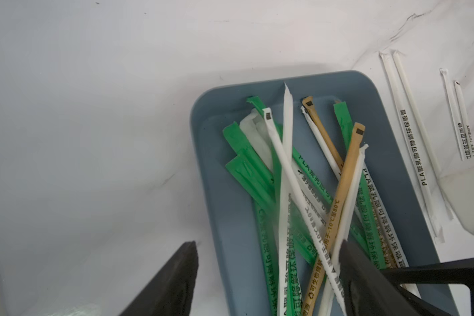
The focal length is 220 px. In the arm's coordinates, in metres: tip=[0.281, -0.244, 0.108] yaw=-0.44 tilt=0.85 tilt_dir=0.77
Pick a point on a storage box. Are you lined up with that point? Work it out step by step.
Storage box: pixel (229, 238)
Going straight down, the gripper lands at: (225, 233)
Gap right in the picture ≈ 0.003 m
Gap up in the picture ≈ -0.004 m
Picture right, in the arm's axes = (cos(yaw), sin(yaw)) = (cos(-0.44), sin(-0.44)) = (0.905, -0.426)
Picture up, in the arm's axes = (-sin(yaw), cos(yaw)) = (0.426, 0.905)
Move = gap right · picture right + gap up · picture up = 0.003 · (0.905, -0.426) + (-0.004) · (0.426, 0.905) = (0.001, -0.005) m
Target = tip + move = (0.281, -0.244) + (0.001, -0.005) = (0.282, -0.249) m
Distance to move = √(0.001² + (-0.005)²) = 0.005 m
Lined up (within 0.02 m)? 0.005 < 0.02, so yes
